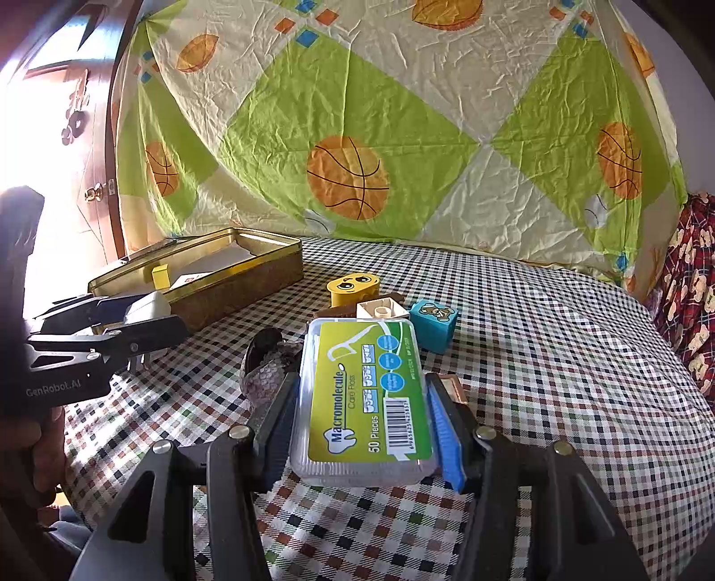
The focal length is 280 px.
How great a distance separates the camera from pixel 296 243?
0.34m

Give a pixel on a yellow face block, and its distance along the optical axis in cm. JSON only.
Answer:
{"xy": [353, 288], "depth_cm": 27.1}

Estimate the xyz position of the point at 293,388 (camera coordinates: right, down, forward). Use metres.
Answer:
(-0.026, 0.031, 0.102)

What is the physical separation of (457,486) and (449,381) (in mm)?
118

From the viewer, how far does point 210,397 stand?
0.17 meters

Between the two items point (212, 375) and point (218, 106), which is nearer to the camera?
point (212, 375)

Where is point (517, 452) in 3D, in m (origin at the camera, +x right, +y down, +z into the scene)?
(0.047, 0.043, 0.064)

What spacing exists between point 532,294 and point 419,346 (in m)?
0.23

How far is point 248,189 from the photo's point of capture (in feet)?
1.70

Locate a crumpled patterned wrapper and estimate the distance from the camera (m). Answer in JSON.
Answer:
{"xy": [264, 371], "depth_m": 0.160}

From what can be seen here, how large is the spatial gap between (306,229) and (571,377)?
1.696ft

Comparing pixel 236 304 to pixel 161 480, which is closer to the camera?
pixel 161 480

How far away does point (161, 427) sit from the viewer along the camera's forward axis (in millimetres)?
140

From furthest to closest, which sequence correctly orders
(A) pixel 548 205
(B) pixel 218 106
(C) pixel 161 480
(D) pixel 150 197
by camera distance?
(D) pixel 150 197
(B) pixel 218 106
(A) pixel 548 205
(C) pixel 161 480

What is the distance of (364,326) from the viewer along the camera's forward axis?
0.418 ft

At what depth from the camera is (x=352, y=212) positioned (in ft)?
1.57

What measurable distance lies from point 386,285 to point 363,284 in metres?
0.08

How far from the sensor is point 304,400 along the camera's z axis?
0.10 m

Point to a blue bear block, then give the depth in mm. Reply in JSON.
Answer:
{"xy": [434, 320], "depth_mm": 221}

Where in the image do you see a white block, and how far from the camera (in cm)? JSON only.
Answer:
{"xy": [382, 309], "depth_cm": 21.5}

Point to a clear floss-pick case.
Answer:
(364, 393)

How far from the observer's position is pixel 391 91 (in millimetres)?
357
